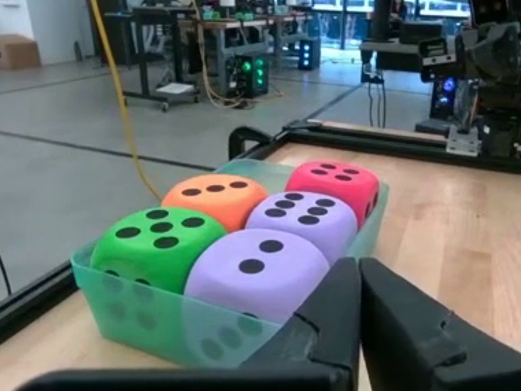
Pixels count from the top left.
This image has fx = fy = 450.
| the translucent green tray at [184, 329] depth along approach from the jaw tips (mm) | 151 |
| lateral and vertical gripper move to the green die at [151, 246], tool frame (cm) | left 12.2, down 8.0 |
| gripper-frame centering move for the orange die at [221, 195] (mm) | left 92, down 76 |
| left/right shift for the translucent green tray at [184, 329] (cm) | left 9.8 |
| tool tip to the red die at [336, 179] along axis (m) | 0.306 |
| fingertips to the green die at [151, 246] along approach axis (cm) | 17.5 |
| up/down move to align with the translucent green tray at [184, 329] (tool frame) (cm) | down 13.0 |
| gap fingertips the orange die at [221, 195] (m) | 0.291 |
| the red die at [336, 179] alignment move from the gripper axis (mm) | right 9, down 74 |
